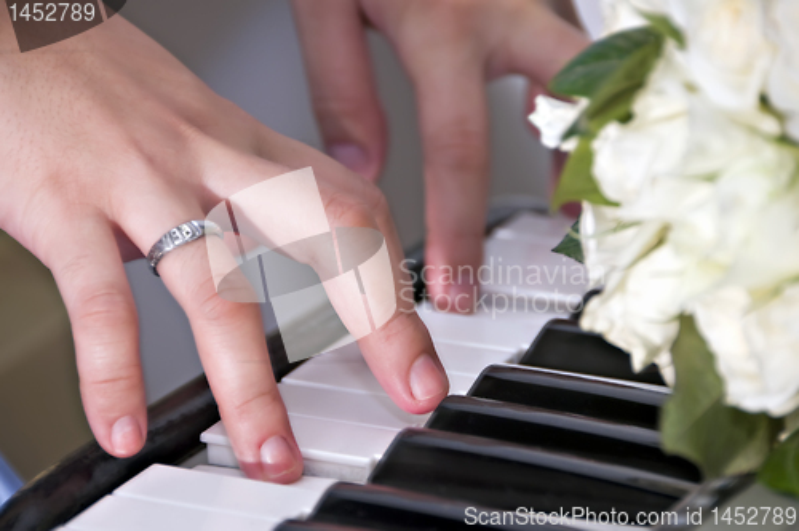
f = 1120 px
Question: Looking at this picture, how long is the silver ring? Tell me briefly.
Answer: End to end, the silver ring spans about 2.2 centimetres.

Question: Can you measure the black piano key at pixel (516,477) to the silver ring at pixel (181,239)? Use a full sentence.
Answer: Measured in 3D, the distance from the black piano key at pixel (516,477) to the silver ring at pixel (181,239) is 12.3 centimetres.

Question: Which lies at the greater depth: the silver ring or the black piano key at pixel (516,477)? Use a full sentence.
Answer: Of the silver ring and the black piano key at pixel (516,477), the one with the larger depth is the silver ring.

